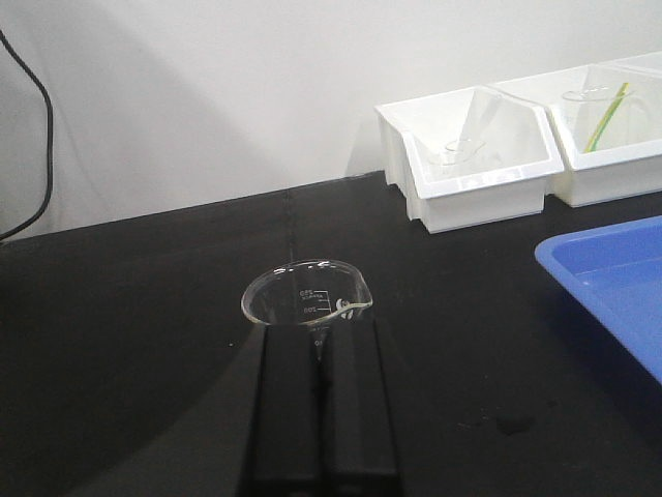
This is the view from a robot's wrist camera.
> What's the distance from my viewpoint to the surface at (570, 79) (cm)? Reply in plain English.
From the lens, the surface at (570, 79) is about 72.1 cm away.
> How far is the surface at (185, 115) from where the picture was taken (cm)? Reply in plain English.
In this image, the depth of the surface at (185, 115) is roughly 76.7 cm.
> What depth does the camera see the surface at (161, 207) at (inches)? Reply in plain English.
The surface at (161, 207) appears at a camera distance of 32.2 in.
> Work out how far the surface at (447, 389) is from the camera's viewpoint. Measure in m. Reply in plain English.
The surface at (447, 389) has a depth from the camera of 0.355 m.
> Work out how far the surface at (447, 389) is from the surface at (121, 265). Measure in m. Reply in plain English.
A string stretched from the surface at (447, 389) to the surface at (121, 265) would measure 0.456 m.
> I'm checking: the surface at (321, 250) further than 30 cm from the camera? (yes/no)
yes
